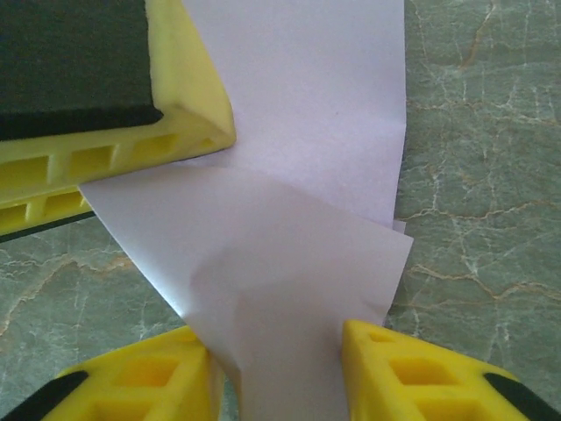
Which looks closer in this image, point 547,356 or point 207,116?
point 207,116

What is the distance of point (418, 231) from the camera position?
0.363ft

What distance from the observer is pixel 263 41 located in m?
0.134

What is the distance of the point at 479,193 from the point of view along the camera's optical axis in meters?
0.110

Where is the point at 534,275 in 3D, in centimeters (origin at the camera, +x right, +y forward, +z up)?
(7.3, 10.0, -2.0)

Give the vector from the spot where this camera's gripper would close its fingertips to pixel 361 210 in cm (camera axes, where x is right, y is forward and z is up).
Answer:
(2.4, 1.6, 3.4)

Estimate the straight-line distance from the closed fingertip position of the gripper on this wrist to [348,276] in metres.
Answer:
0.025

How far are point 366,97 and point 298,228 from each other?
0.056 meters

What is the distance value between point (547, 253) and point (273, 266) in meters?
0.081

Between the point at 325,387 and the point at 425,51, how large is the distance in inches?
4.81

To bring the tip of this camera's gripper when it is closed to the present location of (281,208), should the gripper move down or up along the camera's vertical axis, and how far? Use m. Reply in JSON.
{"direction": "up", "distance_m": 0.035}

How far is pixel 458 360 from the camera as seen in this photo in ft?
0.225

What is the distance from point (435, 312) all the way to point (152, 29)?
0.338 ft

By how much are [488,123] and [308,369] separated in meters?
0.099

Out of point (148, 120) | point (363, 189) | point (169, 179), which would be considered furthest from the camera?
point (363, 189)

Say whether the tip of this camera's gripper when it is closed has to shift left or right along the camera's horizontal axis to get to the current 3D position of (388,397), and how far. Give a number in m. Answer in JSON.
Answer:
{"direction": "right", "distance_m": 0.017}

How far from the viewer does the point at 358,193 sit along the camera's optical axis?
0.364 feet

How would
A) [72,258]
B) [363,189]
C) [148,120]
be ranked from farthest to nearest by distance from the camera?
[72,258], [363,189], [148,120]

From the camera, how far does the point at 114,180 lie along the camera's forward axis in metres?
0.076

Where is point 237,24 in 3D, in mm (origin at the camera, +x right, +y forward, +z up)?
(-19, 139, 75)

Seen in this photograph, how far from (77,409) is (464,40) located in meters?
0.156

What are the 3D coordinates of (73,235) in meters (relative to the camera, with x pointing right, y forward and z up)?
(-0.087, 0.140, -0.011)

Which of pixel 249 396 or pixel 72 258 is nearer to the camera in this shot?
pixel 249 396

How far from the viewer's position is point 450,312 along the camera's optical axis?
102mm

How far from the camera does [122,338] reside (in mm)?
122

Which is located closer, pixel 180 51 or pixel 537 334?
pixel 180 51

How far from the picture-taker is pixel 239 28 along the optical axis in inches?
5.44
